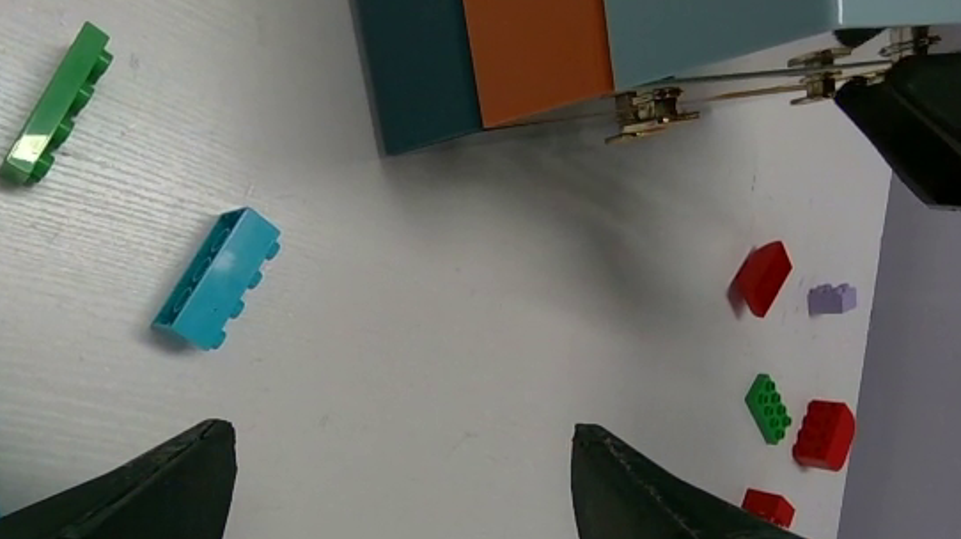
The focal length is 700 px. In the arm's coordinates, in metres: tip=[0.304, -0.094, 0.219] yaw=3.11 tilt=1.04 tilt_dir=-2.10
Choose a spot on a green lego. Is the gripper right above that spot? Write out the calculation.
Green lego: at (70, 91)
Going straight down, the gripper lands at: (128, 388)
Gap right in the picture ≈ -0.030 m
Gap up in the picture ≈ 0.117 m
Picture right, in the arm's axes = (cos(yaw), sin(yaw)) = (cos(3.11), sin(3.11)) = (-1.000, 0.032)
Picture up, in the arm's axes = (-sin(yaw), cos(yaw)) = (-0.032, -1.000)
Move = gap right * picture right + gap up * picture up = -0.030 * (-1.000, 0.032) + 0.117 * (-0.032, -1.000) = (0.026, -0.118) m
Target = tip + move = (0.304, -0.094) + (0.026, -0.118) = (0.330, -0.212) m
Distance to move = sqrt(0.026^2 + (-0.118)^2) = 0.121 m
Lined up (within 0.02 m)? 0.121 >= 0.02, so no
